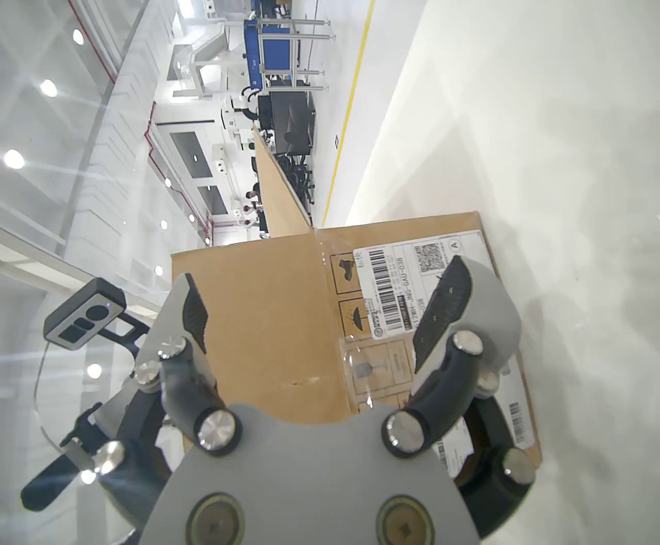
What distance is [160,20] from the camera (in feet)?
14.66

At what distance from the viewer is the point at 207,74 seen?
172.33 inches

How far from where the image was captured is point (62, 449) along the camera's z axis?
170 millimetres

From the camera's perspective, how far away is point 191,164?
5.52 m

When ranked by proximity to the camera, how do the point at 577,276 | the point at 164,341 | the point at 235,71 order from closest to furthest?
the point at 164,341 < the point at 577,276 < the point at 235,71

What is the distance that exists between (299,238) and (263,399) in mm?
125

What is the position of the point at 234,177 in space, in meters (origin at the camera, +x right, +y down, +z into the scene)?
(-1.914, -1.858, 5.467)

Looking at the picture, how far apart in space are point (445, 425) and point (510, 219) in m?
0.21

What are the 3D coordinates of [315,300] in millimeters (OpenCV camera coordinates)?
(-4, 31, 195)

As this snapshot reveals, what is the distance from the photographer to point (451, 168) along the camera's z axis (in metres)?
0.26

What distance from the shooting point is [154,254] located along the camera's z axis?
4685 mm

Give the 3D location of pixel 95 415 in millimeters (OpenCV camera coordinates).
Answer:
(-194, 134, 197)

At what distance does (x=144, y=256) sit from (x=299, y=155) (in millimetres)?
3343

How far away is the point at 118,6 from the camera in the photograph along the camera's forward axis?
3.78 meters

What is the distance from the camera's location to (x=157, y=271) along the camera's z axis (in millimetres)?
4758

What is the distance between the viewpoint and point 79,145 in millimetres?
3512

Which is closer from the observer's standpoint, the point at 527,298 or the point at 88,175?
the point at 527,298

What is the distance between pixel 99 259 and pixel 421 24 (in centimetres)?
475.0

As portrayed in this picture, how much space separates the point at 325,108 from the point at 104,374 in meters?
5.04

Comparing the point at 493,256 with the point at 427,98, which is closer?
the point at 493,256

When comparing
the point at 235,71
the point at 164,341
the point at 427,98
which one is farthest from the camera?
the point at 235,71

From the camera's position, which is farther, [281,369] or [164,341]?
[281,369]
